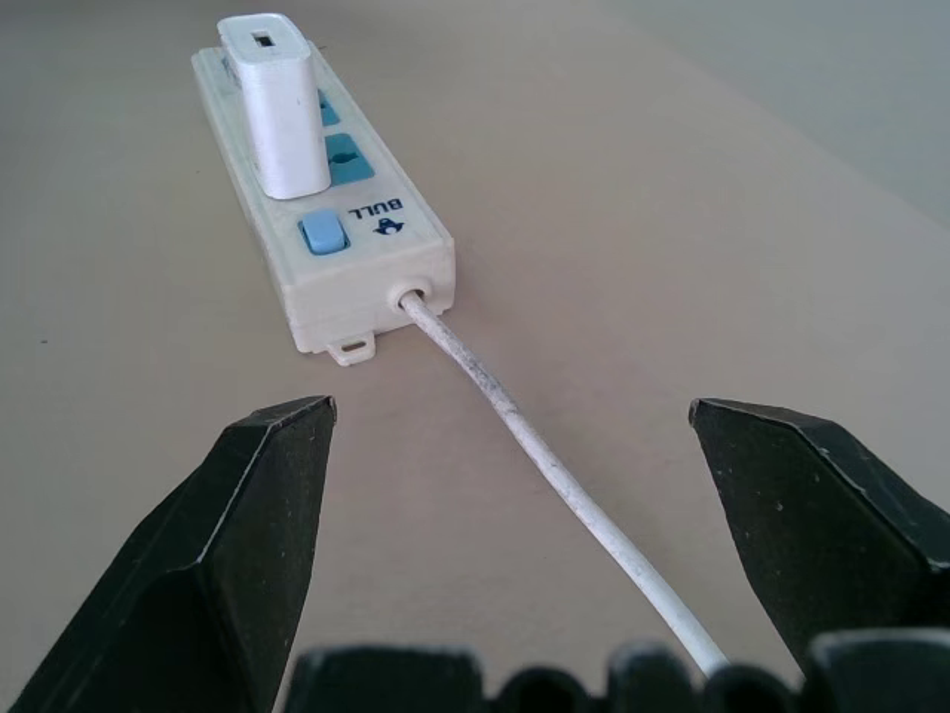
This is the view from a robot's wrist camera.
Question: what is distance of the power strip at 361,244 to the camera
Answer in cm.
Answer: 19 centimetres.

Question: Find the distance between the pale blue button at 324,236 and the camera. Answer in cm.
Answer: 19 centimetres.

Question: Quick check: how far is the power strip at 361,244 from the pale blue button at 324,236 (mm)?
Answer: 12 millimetres.

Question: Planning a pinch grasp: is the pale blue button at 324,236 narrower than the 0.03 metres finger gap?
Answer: Yes.

